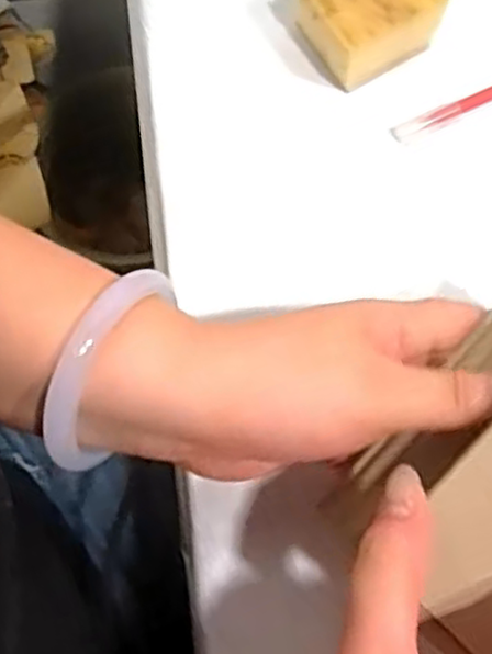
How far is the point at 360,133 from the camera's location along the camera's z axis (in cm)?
42.7

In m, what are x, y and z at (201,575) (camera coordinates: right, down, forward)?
(-0.020, 0.110, 0.372)

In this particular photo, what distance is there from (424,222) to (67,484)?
0.908 ft

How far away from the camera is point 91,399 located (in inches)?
11.99

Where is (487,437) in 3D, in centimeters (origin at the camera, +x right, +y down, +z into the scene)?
(8.6, 3.9, 28.9)

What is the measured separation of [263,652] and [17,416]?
150mm

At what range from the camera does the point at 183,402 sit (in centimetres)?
29.1

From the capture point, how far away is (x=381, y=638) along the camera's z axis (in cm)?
25.5

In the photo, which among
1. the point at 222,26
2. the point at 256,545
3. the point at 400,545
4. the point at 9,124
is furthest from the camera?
the point at 9,124

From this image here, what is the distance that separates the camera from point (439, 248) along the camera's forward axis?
1.343 feet

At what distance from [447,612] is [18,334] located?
0.608ft

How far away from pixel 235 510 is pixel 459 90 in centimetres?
25.2

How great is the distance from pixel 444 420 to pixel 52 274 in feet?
0.531

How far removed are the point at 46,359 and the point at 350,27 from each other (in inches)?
9.20

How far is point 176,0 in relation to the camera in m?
0.449

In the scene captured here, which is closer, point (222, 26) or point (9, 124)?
point (222, 26)

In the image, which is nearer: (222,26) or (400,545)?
(400,545)

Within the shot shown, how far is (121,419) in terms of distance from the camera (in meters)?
0.307

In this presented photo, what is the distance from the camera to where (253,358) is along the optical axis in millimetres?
300

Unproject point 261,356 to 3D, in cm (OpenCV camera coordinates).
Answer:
(0.6, 1.0, 30.0)

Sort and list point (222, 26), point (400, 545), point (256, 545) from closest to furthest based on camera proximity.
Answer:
point (400, 545), point (256, 545), point (222, 26)

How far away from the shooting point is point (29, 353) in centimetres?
30.0
